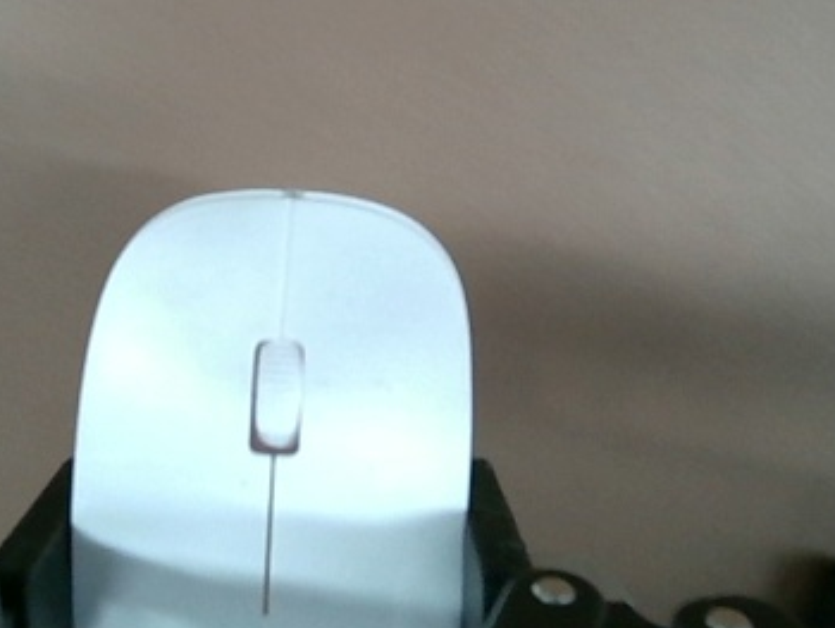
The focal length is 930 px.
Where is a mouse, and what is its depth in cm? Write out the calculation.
Location: (270, 440)
Edges: (75, 472), (468, 472)
Size in pixels = 468 − 75 = 393 px
Real size ≈ 5.4 cm
Distance = focal length × real size ÷ size in pixels = 930 × 5.4 ÷ 393 = 12.8 cm
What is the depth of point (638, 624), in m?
0.112
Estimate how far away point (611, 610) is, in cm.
11.4
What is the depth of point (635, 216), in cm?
22.1
